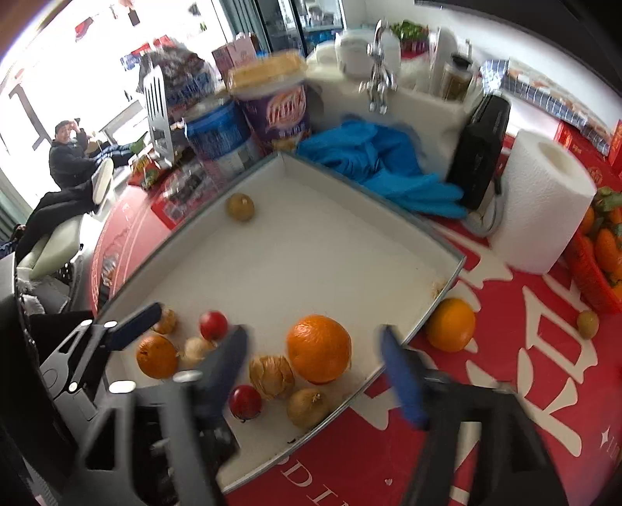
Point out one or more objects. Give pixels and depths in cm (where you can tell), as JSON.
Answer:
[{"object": "large pebbled orange", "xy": [319, 348], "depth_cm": 11.5}, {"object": "white paper roll", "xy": [540, 202]}, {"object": "red desk", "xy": [495, 354], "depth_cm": 13.1}]

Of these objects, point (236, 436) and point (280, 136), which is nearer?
point (236, 436)

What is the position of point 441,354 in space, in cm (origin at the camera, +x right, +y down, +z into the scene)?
(8.9, 6.1, 14.2)

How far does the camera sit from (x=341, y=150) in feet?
0.67

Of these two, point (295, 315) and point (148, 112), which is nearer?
point (295, 315)

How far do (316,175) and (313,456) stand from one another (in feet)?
0.76

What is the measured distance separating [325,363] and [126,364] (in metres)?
0.21

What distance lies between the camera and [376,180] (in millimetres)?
191

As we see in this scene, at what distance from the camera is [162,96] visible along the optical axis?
0.18 m

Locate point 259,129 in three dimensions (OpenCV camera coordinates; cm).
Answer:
(-5.6, -14.0, 21.3)

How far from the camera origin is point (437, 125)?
151 millimetres

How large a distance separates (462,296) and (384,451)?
127 mm

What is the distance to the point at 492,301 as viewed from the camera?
150 mm

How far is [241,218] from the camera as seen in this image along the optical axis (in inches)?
8.90

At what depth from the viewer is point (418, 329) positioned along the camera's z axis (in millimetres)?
123

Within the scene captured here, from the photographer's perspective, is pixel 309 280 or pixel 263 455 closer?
pixel 263 455

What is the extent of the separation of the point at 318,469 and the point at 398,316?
0.12 m

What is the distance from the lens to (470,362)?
13.3 centimetres
